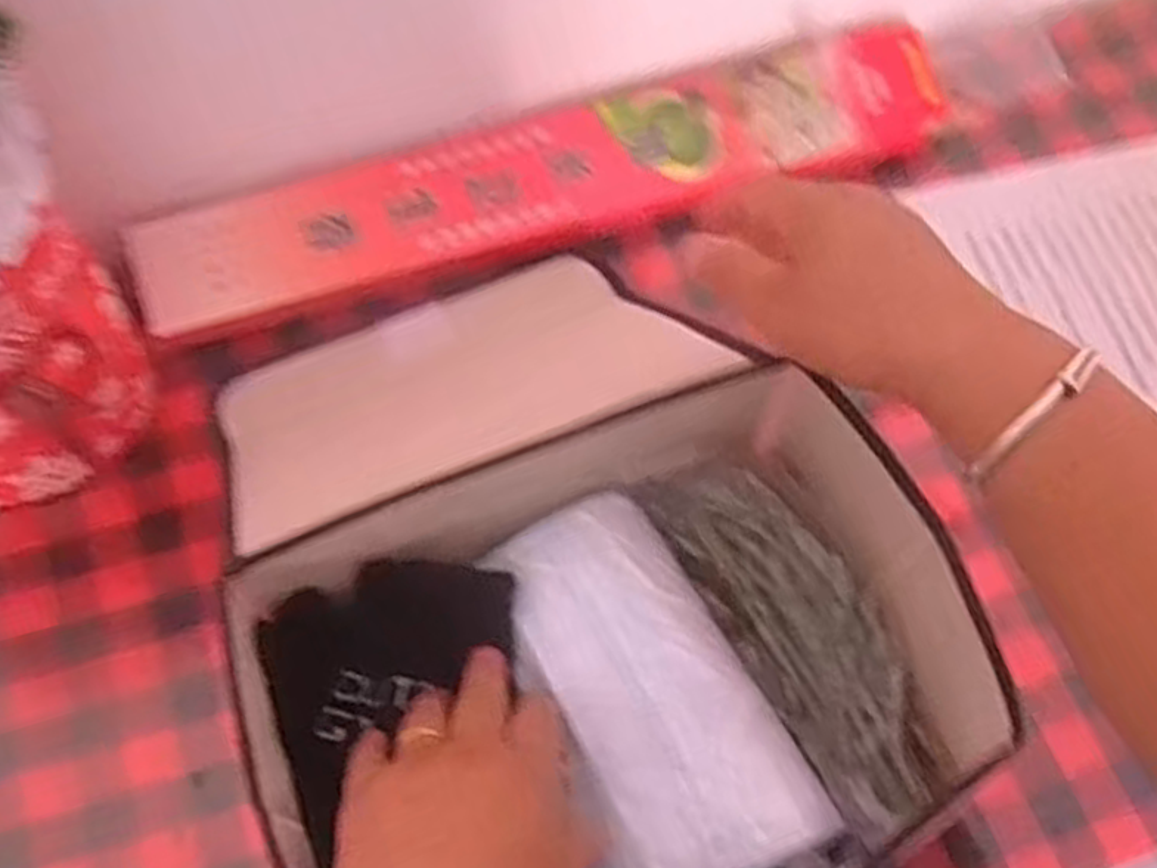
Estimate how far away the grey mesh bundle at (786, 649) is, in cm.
44.1
